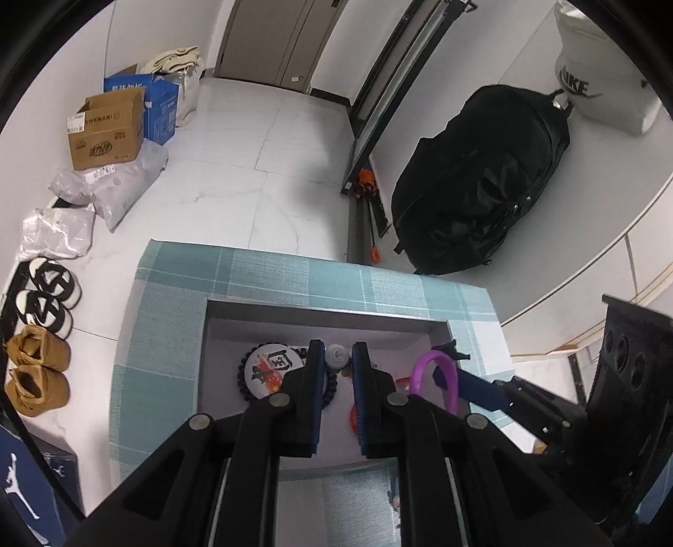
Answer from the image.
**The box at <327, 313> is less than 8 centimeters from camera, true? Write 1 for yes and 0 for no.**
0

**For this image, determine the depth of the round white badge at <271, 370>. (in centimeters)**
~16.6 centimeters

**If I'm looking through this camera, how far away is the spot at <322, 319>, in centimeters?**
~16.8 centimeters

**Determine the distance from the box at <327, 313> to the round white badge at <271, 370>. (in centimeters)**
~5.6 centimeters

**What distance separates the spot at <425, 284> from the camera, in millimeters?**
~305 millimeters

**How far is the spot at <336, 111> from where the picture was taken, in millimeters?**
~1708 millimeters

